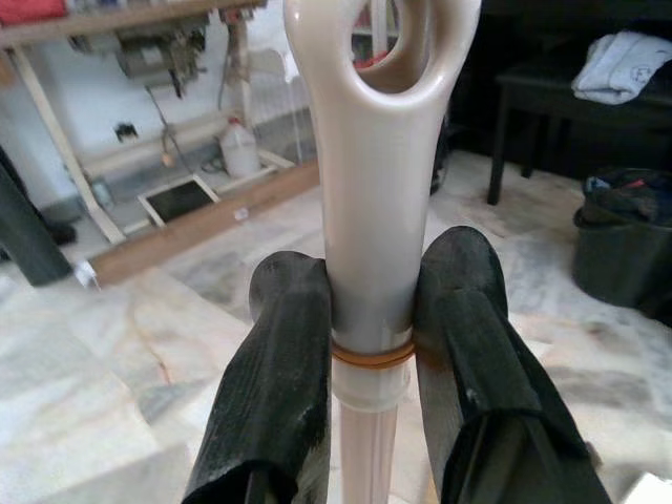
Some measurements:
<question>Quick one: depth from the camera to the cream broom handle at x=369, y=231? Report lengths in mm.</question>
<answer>Maybe 79 millimetres.</answer>
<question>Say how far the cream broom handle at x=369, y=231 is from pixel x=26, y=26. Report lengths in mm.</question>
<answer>It's about 1404 millimetres.</answer>
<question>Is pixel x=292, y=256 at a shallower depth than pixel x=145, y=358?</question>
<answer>Yes.</answer>
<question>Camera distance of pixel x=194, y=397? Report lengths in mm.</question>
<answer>Pixel x=194, y=397 sits about 1009 millimetres away.</answer>
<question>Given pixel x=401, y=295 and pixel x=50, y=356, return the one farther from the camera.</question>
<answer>Pixel x=50, y=356 is further away.</answer>
